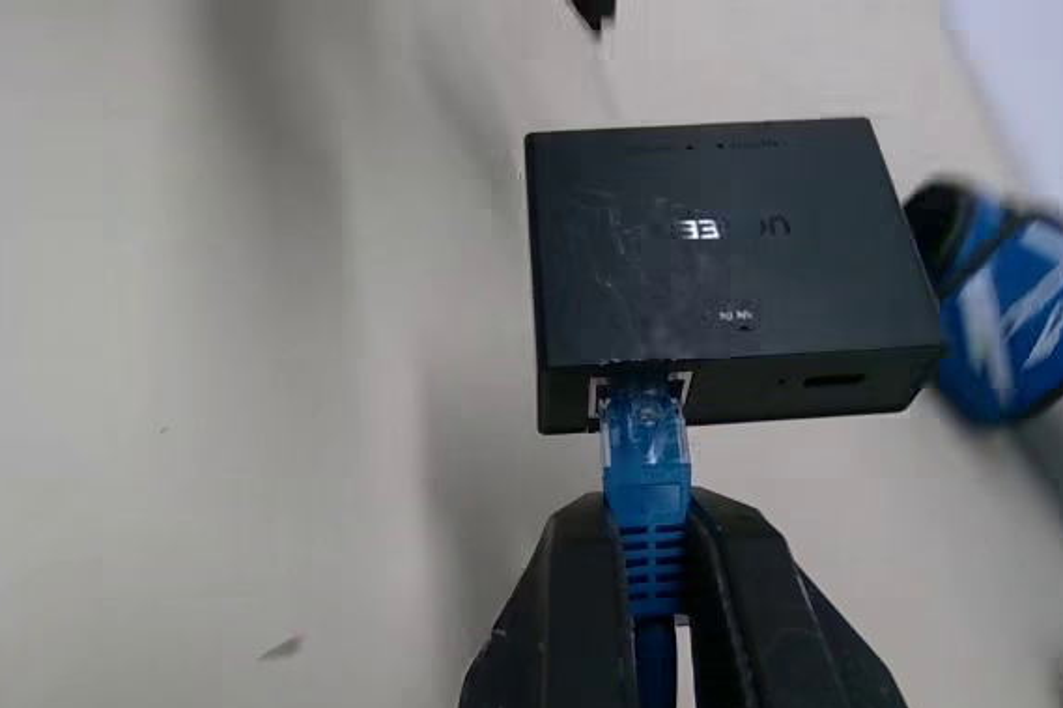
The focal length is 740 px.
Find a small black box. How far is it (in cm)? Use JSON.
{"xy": [740, 260], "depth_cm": 9.9}
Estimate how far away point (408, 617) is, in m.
0.14
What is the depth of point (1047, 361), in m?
0.28
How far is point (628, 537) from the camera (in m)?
0.09
